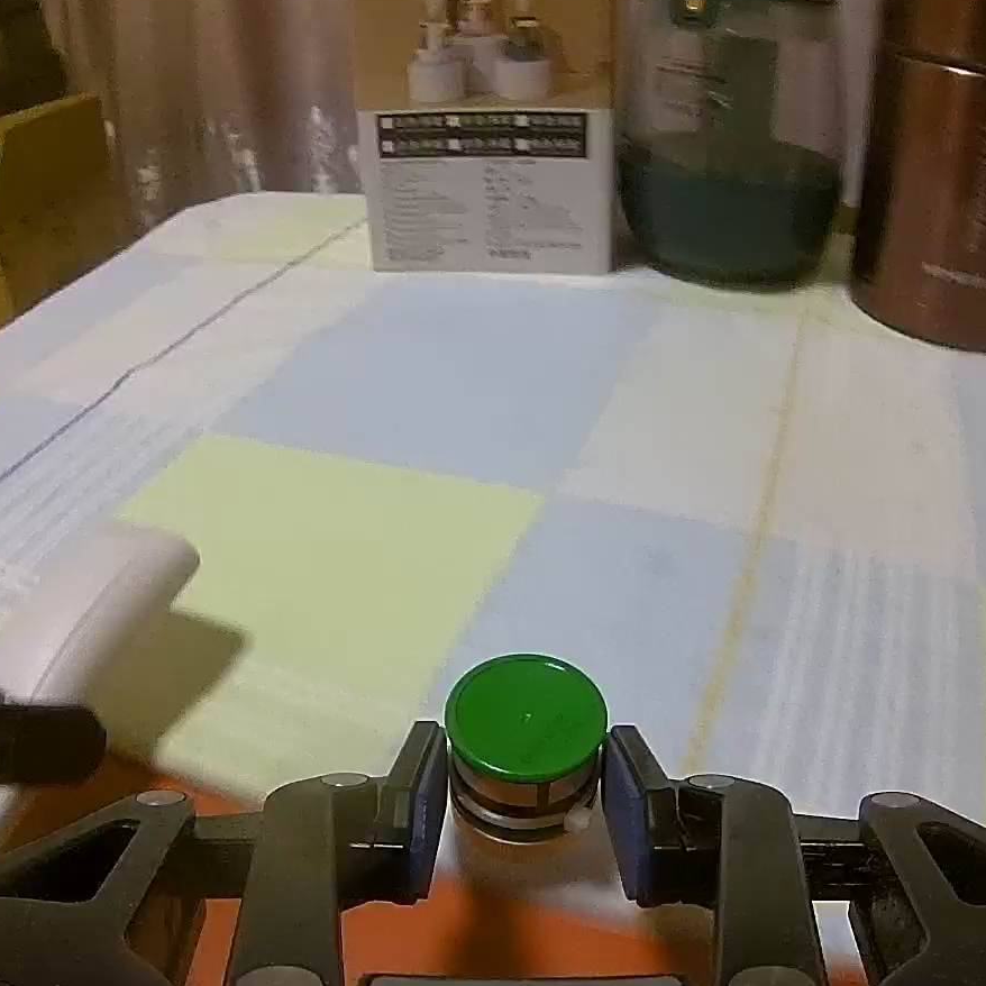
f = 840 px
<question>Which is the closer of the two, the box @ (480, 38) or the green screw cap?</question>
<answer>The green screw cap</answer>
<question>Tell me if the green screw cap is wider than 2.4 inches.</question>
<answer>No</answer>
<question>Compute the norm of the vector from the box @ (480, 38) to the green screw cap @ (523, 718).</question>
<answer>13.9 inches</answer>
